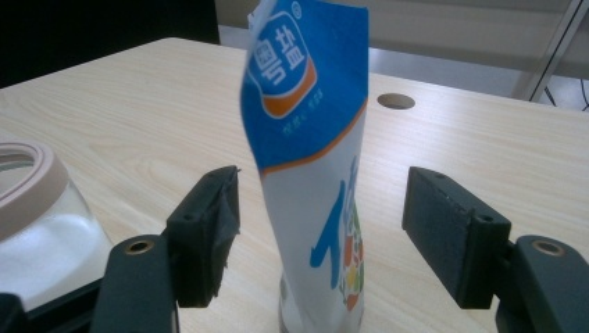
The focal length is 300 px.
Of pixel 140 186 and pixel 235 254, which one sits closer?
pixel 235 254

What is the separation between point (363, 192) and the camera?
0.273 meters

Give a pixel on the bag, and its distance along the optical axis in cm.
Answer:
(310, 172), 7.8 cm

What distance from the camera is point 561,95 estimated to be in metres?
1.298

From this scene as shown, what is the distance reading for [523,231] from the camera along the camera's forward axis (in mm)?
236

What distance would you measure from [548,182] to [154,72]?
550 millimetres

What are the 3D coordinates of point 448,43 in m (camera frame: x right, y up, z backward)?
(0.682, 0.544, -1.330)

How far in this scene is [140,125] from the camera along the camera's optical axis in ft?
1.229

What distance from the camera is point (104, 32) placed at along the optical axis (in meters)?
0.937

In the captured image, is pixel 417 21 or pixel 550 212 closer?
pixel 550 212

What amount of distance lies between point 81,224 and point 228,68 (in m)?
0.389

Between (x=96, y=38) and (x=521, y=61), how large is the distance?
162.5 centimetres

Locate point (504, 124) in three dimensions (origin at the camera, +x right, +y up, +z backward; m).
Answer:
(0.254, 0.051, -0.361)

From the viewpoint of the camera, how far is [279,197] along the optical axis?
8.0cm

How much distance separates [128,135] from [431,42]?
1379 mm

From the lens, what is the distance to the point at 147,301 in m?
0.052

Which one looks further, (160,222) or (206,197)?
(160,222)

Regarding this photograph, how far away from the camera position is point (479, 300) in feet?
0.249
